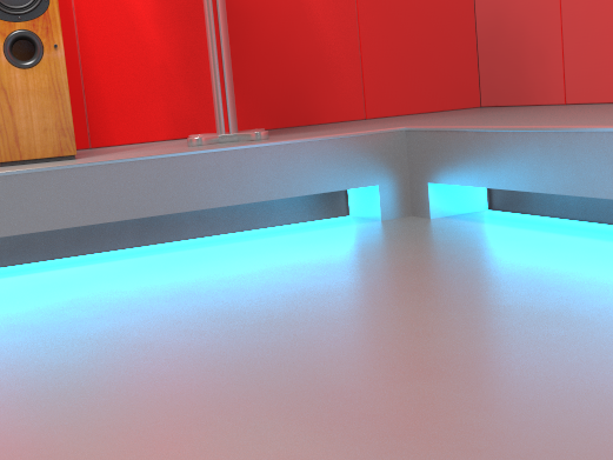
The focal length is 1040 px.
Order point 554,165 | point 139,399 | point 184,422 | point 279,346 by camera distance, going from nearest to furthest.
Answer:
point 184,422, point 139,399, point 279,346, point 554,165

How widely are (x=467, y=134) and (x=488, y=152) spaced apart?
10 cm

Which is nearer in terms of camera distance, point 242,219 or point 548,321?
point 548,321

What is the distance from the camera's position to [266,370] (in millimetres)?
1479

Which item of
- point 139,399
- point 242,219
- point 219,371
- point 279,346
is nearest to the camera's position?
point 139,399

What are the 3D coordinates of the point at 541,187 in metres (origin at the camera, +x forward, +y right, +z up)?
(2.40, 0.54, 0.10)

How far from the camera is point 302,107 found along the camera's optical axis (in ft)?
12.0

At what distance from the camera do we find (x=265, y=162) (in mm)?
2752

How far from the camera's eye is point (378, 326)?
168 centimetres

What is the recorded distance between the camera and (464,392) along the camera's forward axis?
1292 mm

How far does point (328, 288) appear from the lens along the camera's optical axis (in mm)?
2021

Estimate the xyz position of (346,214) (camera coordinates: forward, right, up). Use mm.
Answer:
(3093, 119, 45)

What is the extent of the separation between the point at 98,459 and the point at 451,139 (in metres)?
1.73

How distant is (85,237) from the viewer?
277cm

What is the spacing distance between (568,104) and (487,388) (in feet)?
7.81

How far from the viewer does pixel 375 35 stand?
147 inches

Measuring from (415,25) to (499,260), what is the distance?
6.05 ft

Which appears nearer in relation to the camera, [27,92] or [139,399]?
[139,399]

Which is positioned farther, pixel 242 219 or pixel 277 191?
pixel 242 219

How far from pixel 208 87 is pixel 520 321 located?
208 centimetres

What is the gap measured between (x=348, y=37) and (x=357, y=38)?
0.03 m

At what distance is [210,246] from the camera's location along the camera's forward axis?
8.93 feet

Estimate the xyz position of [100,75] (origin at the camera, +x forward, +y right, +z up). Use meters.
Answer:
(3.34, -0.66, 0.49)
